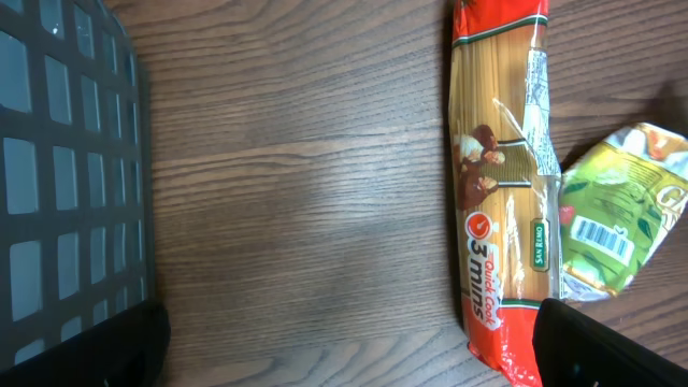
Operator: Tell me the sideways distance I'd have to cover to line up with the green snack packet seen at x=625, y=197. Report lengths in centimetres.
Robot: 19 cm to the right
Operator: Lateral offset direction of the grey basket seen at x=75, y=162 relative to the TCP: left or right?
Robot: left
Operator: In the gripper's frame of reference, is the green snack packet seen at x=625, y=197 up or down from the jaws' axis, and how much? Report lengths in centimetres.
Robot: 3 cm down
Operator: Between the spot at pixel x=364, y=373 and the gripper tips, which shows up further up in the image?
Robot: the gripper tips
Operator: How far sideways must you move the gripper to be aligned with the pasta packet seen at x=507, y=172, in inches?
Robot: 4 in to the right
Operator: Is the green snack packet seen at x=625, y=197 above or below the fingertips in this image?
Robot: above
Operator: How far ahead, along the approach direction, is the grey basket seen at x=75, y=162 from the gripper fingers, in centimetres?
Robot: roughly 7 cm
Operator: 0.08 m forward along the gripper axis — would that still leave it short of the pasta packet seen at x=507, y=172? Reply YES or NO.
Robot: YES
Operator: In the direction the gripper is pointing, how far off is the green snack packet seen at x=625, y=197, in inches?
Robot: roughly 5 in
